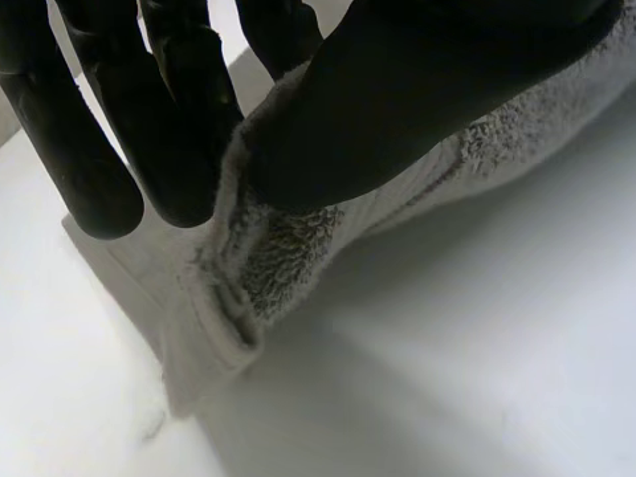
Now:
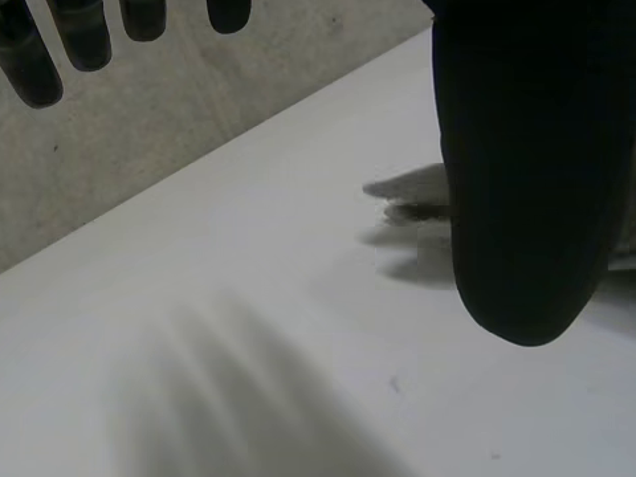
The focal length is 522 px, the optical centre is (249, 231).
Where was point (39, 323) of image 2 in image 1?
[10, 219]
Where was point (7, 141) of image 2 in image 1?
out of view
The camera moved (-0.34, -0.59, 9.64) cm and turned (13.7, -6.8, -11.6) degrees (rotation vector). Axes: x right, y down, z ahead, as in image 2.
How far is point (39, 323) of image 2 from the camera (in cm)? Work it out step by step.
In image 1: (10, 219)
Lens distortion: small
Without the rotation = (10, 219) rotated by (-13.7, 6.8, 11.6) degrees = (73, 302)
Disparity in x = 73 − 39 = 34 px
Pixels from centre = 73 − 249 = -176 px
Depth = (focal length × move right − pixels from centre × move ahead) / disparity = (522 × (-0.34) − (-176) × 9.64) / 34 = (-177.48 − (-1696.64)) / 34 = 1519.16 / 34 = 44.7 cm
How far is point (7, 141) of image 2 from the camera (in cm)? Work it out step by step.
In image 1: out of view, so can't triangulate
Depth by eye ≈ 60.8 cm
